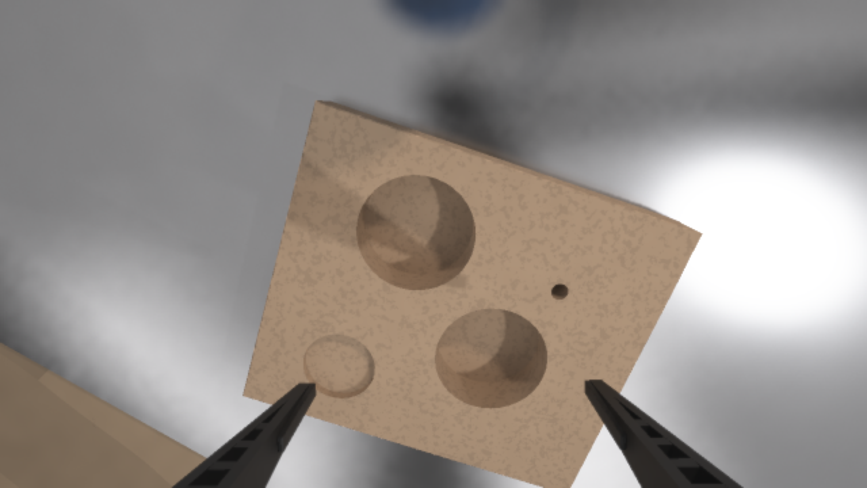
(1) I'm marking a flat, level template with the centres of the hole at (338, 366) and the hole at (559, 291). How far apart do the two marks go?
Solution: 3.8 inches
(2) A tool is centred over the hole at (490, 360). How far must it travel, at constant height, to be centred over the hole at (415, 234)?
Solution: 2.4 inches
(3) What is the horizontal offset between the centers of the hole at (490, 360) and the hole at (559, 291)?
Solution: 1.6 inches
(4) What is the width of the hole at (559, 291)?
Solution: 0.3 inches
